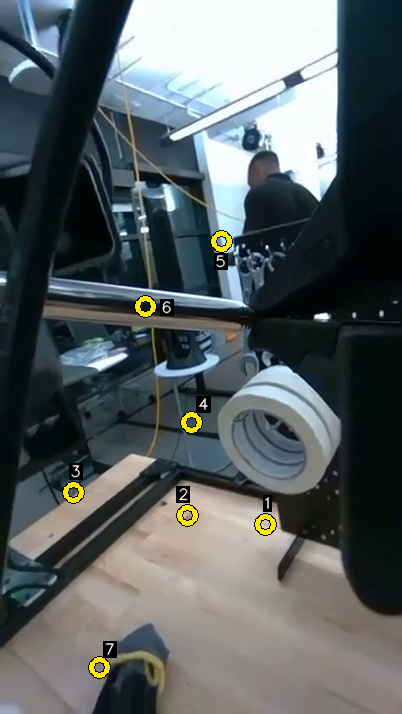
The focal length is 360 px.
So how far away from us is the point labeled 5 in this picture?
About 4714 mm.
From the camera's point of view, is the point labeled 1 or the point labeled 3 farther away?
The point labeled 3.
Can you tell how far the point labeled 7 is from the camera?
About 398 mm.
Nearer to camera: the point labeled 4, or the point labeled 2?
The point labeled 2.
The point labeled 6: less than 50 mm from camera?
No.
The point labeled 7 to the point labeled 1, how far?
About 281 mm.
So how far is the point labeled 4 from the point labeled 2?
About 2396 mm.
